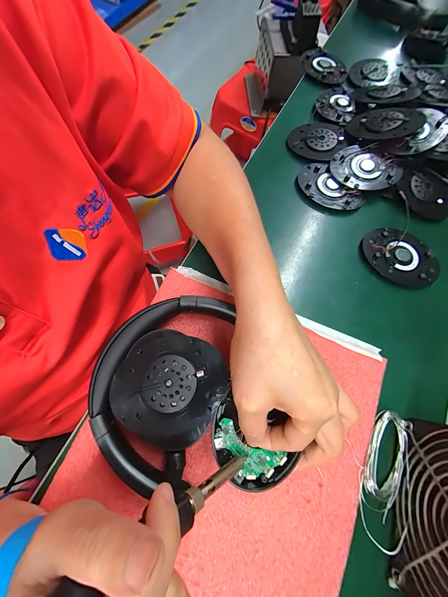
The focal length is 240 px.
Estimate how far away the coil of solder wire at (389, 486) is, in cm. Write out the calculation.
Endpoints: (387, 410), (387, 555)
True size ~ 12.0 cm
Size in pixels = 555 - 410 = 145 px
Distance from the camera = focal length * true size / size in pixels = 240 * 12.0 / 145 = 19.9 cm
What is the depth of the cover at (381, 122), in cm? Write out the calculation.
Endpoints: (345, 130), (426, 118)
True size ~ 10.5 cm
Size in pixels = sqrt((426 - 345)**2 + (130 - 118)**2) = 82 px
Distance from the camera = focal length * true size / size in pixels = 240 * 10.5 / 82 = 30.7 cm
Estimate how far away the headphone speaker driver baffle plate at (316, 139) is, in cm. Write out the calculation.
Endpoints: (286, 140), (347, 145)
True size ~ 8.3 cm
Size in pixels = sqrt((347 - 286)**2 + (145 - 140)**2) = 61 px
Distance from the camera = focal length * true size / size in pixels = 240 * 8.3 / 61 = 32.7 cm
